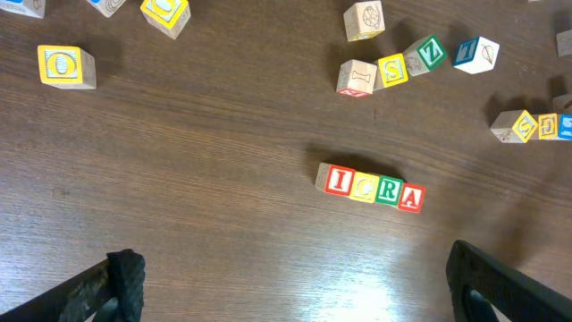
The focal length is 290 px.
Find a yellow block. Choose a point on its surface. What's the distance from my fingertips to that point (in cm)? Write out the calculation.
Where the fingertips would meet: pixel (283, 264), depth ≈ 9.5 cm
Yellow block: pixel (366, 182), depth ≈ 31.4 cm
Forward = object depth - fingertip depth = 31.4 - 9.5 = 21.9 cm
Right of the fingertips ≈ 8.8 cm
Down from the fingertips ≈ -1.2 cm
Total distance = sqrt(forward^2 + right^2 + down^2) = sqrt(21.9^2 + 8.8^2 + (-1.2)^2) = 23.6 cm
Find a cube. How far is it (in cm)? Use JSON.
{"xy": [165, 12], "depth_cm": 25.3}
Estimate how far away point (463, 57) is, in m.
0.35
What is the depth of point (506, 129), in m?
0.36
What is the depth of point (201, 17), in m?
0.29
